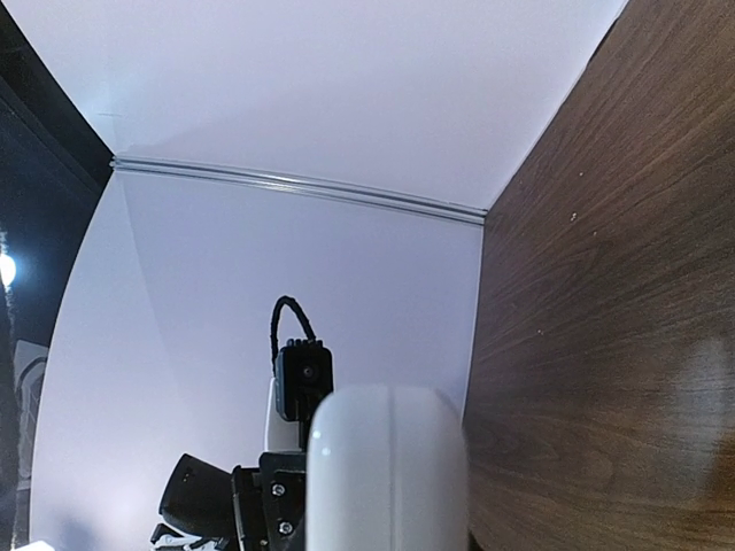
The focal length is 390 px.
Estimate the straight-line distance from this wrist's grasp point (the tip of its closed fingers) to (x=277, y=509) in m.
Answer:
0.121

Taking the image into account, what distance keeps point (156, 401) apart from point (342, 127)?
0.653 metres

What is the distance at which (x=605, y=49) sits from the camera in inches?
13.01

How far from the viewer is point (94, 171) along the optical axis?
7.328 ft

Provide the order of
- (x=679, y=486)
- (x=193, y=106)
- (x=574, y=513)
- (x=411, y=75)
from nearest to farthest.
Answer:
(x=679, y=486), (x=574, y=513), (x=411, y=75), (x=193, y=106)

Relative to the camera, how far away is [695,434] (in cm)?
16.5

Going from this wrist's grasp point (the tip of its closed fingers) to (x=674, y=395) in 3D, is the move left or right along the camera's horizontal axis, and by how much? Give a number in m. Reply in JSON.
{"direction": "right", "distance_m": 0.196}

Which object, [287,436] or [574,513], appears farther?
[574,513]

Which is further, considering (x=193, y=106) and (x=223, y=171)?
(x=223, y=171)

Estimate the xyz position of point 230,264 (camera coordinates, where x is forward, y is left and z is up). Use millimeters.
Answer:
(789, 302, 18)

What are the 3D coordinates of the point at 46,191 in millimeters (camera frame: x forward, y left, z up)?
(1797, 2032, 511)

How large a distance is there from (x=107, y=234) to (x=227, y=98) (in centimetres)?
48.1

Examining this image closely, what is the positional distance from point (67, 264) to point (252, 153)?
2139 mm

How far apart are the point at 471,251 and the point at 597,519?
641mm

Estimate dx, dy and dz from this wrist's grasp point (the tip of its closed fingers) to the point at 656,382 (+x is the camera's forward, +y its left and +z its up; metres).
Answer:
(0.124, -0.197, -0.022)

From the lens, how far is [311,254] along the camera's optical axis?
804 mm

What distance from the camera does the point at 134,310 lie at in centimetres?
74.7

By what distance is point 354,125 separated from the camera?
0.646 m

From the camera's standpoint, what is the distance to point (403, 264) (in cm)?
80.6

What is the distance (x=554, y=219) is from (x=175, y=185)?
81.9 centimetres

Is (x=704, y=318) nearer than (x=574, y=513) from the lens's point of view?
Yes

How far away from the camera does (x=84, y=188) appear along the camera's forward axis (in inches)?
84.82

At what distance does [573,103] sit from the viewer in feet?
1.359

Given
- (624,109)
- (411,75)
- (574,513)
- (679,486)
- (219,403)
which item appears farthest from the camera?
(219,403)

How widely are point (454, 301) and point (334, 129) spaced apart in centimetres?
40.9

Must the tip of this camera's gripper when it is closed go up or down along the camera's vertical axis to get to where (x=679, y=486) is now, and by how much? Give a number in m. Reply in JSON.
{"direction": "down", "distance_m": 0.076}

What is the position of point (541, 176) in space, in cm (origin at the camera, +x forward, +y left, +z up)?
(50.6, -23.8, 13.7)
